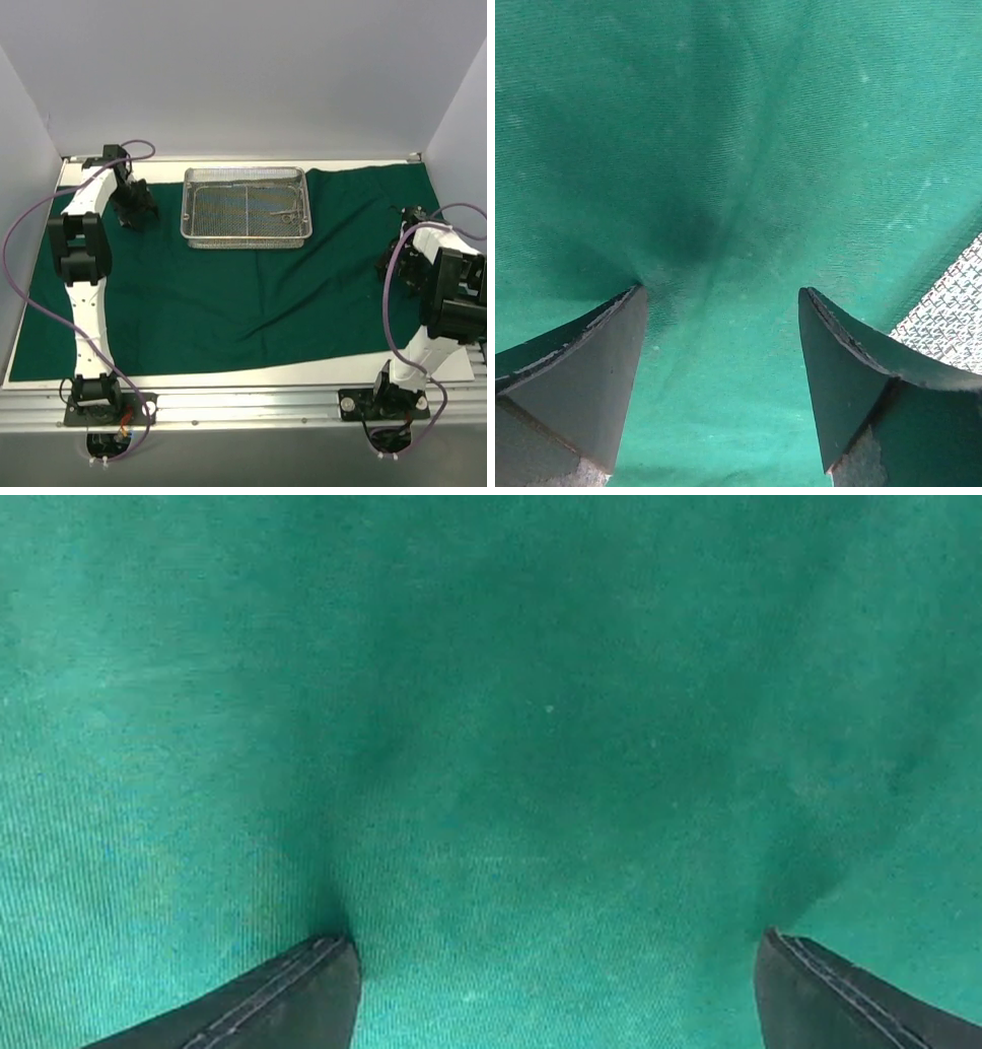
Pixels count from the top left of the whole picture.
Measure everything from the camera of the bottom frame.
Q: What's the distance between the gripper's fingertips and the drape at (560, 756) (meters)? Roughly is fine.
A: 0.04 m
